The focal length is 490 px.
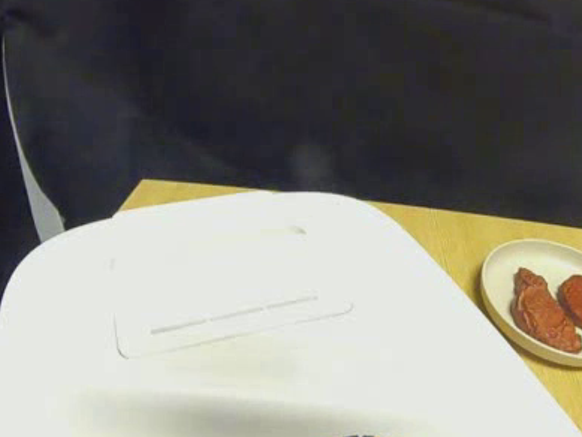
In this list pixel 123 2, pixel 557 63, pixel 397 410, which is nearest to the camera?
pixel 397 410

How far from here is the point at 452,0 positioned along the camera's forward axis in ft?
1.608

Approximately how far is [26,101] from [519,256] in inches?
32.73

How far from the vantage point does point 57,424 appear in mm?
168

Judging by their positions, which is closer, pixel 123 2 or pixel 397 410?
pixel 397 410

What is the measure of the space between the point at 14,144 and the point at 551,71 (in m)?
0.899

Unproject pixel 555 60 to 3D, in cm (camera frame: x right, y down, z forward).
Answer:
(31.8, -23.2, 50.0)

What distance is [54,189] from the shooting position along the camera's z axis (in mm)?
858

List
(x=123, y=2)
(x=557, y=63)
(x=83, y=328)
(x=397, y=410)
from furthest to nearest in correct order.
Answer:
(x=123, y=2) → (x=557, y=63) → (x=83, y=328) → (x=397, y=410)

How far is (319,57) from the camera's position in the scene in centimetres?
57.8

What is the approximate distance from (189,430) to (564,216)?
66.1 cm

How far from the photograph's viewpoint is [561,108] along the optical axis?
53.6 cm

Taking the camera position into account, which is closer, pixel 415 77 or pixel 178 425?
pixel 178 425

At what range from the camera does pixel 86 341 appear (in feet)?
0.662

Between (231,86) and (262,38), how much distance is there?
0.091m

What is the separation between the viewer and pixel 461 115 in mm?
583

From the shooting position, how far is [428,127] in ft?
1.987

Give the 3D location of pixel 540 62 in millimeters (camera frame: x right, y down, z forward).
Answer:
(300, -229, 507)

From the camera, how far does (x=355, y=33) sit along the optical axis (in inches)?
21.49

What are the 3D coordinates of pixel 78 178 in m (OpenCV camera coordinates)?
(-0.396, -0.089, 0.828)

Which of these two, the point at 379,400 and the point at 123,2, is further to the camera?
the point at 123,2

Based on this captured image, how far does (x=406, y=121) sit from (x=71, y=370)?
53.6 cm

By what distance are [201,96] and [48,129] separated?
1.071ft
